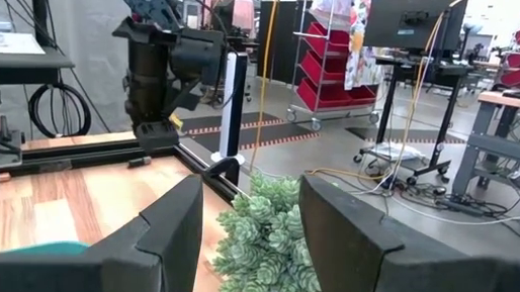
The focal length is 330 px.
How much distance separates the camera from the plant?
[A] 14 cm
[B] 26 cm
[B] 26 cm
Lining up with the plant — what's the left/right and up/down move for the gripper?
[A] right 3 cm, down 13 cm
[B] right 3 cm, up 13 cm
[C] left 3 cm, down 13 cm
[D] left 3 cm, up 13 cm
[A] right 3 cm, down 13 cm
